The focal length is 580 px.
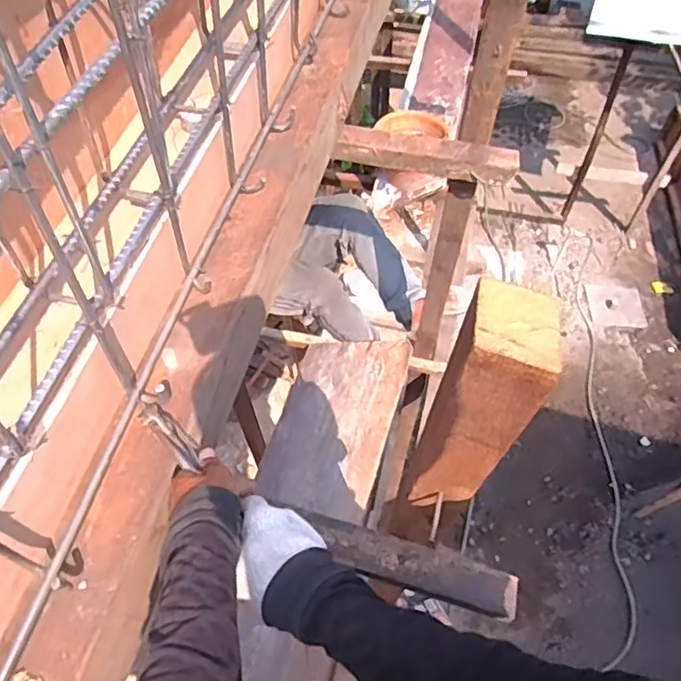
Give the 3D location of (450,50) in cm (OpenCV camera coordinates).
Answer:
(42.8, -112.6, 223.4)

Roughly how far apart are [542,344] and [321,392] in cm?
124.3

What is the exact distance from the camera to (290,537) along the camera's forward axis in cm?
52.2

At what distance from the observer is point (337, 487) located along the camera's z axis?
142.4cm

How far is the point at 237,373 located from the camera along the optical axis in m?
0.736

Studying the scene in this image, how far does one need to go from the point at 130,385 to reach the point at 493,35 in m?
0.715

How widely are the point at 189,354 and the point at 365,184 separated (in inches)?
57.15

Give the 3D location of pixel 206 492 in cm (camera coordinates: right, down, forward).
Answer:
(-11.5, 13.0, 50.2)

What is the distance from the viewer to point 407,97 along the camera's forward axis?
7.052 ft

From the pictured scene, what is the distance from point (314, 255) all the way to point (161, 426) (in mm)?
1116

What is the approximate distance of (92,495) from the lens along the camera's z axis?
1.819ft

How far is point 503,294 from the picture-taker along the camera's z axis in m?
0.355

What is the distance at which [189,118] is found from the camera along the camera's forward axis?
2.312 ft

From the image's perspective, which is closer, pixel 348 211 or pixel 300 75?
pixel 300 75

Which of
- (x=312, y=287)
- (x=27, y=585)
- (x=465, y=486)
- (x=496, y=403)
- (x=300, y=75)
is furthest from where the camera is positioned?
(x=312, y=287)

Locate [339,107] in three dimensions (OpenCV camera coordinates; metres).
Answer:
(-0.002, -0.399, 0.985)

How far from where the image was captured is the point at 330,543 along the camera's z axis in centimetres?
66.7

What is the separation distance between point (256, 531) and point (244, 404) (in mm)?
1873

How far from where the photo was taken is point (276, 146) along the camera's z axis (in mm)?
840

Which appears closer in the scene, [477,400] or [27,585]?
[477,400]

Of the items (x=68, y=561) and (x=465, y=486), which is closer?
(x=465, y=486)

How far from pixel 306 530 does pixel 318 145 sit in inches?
23.26

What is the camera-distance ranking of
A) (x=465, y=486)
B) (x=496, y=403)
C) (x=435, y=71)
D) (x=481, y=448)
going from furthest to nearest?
(x=435, y=71), (x=465, y=486), (x=481, y=448), (x=496, y=403)
